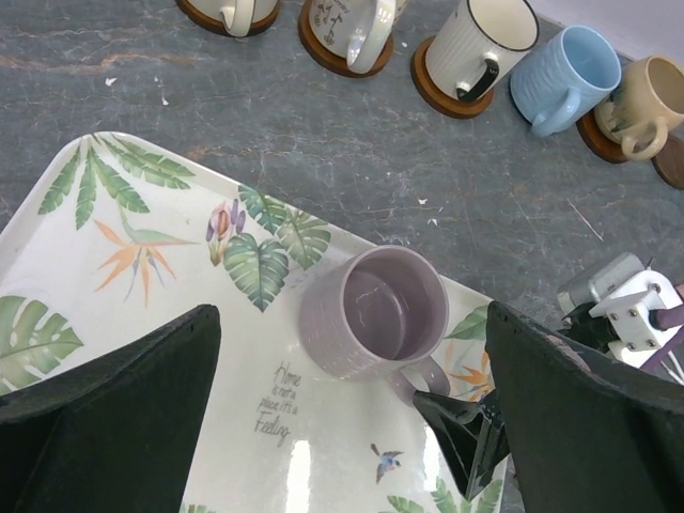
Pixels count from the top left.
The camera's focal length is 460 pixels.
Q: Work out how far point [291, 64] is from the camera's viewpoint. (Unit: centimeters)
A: It's 48.3 cm away.
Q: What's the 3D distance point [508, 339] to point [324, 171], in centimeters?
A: I get 35.4 cm.
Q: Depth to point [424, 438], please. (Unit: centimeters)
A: Point [424, 438] sits about 40.5 cm away.
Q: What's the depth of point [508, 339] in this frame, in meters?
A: Somewhere near 0.126 m.
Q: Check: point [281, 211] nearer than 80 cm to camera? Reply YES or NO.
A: YES
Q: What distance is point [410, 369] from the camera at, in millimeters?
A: Roughly 390 mm from the viewpoint.
